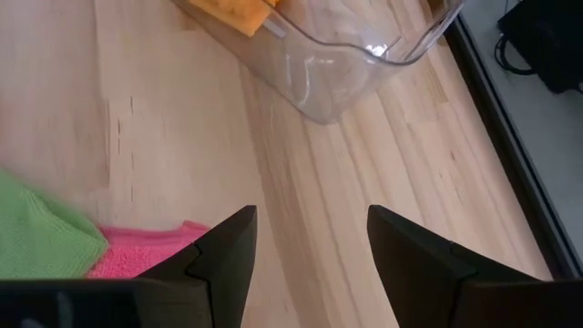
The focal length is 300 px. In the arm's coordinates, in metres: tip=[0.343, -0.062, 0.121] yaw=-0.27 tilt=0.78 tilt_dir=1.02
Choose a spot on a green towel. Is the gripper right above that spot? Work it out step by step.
Green towel: at (53, 244)
Where the gripper would land: (257, 252)
Error right in the image ≈ -0.123 m
Error up in the image ≈ -0.003 m
Image right, in the arm's axes = (cos(yaw), sin(yaw)) = (cos(-0.27), sin(-0.27)) = (0.964, -0.267)
Image up, in the arm's axes = (-sin(yaw), cos(yaw)) = (0.267, 0.964)
Move = error right * image right + error up * image up = -0.123 * (0.964, -0.267) + (-0.003) * (0.267, 0.964) = (-0.119, 0.030) m
Target = tip + move = (0.343, -0.062) + (-0.119, 0.030) = (0.224, -0.032) m
Distance to move = sqrt((-0.119)^2 + 0.030^2) = 0.123 m
Lined up (within 0.02 m)? 0.123 >= 0.02, so no
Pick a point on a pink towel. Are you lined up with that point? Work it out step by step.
Pink towel: at (140, 249)
Where the gripper would land: (257, 252)
Error right in the image ≈ -0.079 m
Error up in the image ≈ -0.003 m
Image right, in the arm's axes = (cos(yaw), sin(yaw)) = (cos(-0.27), sin(-0.27)) = (0.964, -0.267)
Image up, in the arm's axes = (-sin(yaw), cos(yaw)) = (0.267, 0.964)
Move = error right * image right + error up * image up = -0.079 * (0.964, -0.267) + (-0.003) * (0.267, 0.964) = (-0.077, 0.018) m
Target = tip + move = (0.343, -0.062) + (-0.077, 0.018) = (0.266, -0.044) m
Distance to move = sqrt((-0.077)^2 + 0.018^2) = 0.079 m
Lined up (within 0.02 m)? 0.079 >= 0.02, so no
